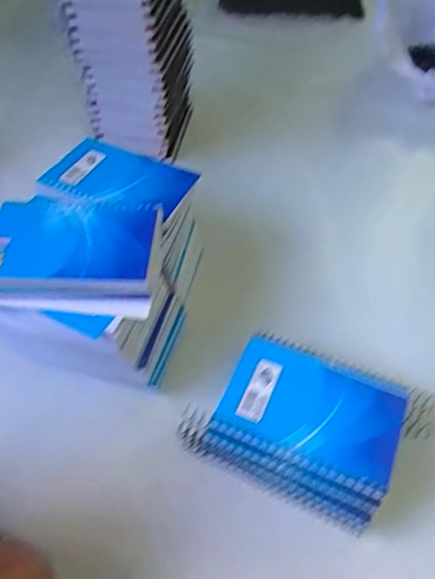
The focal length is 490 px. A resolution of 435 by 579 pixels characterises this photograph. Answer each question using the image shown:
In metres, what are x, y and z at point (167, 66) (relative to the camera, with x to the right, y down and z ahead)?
(-0.055, -0.253, 0.550)

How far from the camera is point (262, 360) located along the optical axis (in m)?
0.396

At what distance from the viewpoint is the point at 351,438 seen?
0.356m

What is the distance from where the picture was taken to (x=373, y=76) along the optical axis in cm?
72.6

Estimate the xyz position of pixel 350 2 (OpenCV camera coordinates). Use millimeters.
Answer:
(265, -568, 947)

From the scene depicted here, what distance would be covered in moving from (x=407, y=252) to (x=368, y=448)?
32.0cm

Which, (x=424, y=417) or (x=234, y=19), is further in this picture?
(x=234, y=19)

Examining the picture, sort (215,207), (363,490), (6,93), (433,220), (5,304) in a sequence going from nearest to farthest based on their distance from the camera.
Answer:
(363,490) → (5,304) → (215,207) → (433,220) → (6,93)

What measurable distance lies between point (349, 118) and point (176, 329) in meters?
0.442

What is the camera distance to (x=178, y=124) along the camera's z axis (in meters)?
0.637

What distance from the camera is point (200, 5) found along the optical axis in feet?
2.791

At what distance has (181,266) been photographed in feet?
1.548

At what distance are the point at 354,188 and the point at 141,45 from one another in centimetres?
31.6

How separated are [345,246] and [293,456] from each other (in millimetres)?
309

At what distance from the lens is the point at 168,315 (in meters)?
0.440

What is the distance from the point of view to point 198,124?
70.3 cm

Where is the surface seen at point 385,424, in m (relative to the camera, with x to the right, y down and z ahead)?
(0.125, 0.100, 0.363)

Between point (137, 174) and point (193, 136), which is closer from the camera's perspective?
point (137, 174)

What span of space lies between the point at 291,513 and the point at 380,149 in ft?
1.644

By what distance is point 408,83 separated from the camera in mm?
671

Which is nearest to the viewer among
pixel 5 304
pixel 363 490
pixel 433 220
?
pixel 363 490

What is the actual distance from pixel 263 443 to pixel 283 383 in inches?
1.97

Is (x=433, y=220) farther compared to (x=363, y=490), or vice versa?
(x=433, y=220)
